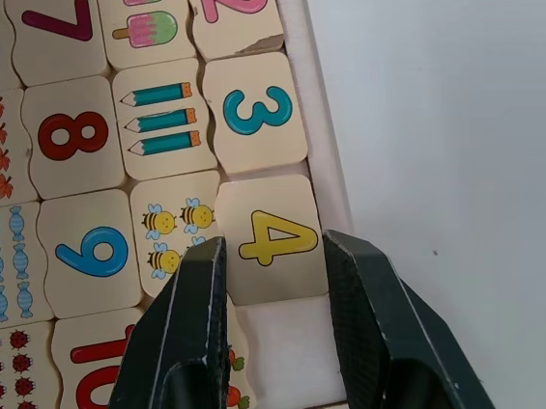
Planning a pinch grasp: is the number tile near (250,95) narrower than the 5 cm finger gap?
yes
